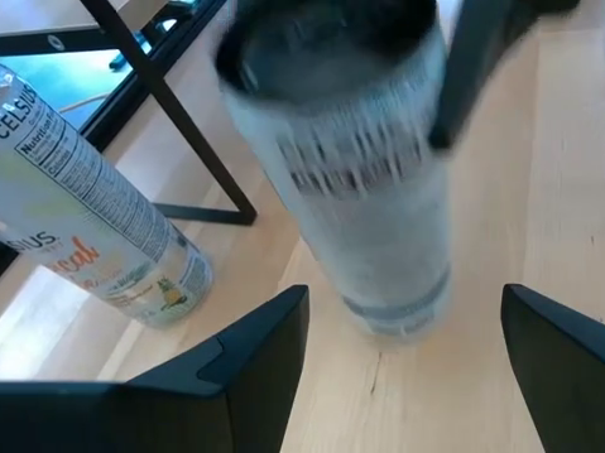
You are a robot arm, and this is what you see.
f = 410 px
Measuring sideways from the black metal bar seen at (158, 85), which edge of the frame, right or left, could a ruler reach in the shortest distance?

left

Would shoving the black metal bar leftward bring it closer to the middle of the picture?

no

